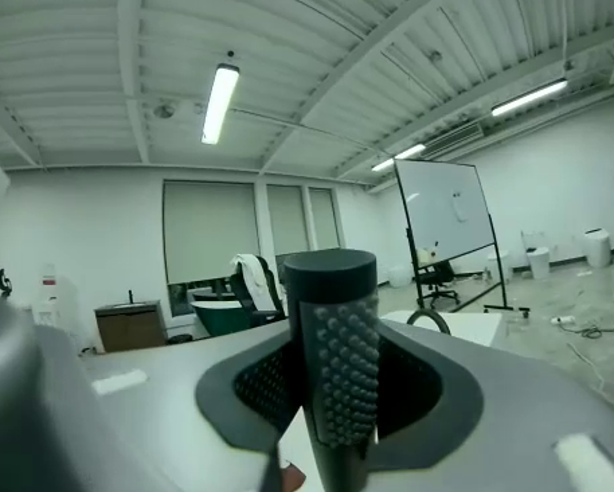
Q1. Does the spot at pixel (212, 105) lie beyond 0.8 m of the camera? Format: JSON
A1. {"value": true}

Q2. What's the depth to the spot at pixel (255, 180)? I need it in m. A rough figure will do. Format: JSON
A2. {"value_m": 3.7}

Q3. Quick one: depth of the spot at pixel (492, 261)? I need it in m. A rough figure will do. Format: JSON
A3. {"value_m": 2.7}

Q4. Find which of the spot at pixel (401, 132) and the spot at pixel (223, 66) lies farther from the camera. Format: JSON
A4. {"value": "spot at pixel (401, 132)"}

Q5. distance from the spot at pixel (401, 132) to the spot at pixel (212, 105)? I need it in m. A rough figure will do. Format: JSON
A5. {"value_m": 2.8}

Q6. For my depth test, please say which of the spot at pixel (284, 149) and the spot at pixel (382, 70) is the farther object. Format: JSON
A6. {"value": "spot at pixel (284, 149)"}

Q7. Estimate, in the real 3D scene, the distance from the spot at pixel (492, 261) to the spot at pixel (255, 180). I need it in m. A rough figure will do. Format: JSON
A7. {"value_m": 4.6}

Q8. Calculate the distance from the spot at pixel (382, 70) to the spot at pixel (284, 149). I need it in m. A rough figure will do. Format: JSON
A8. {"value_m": 2.0}

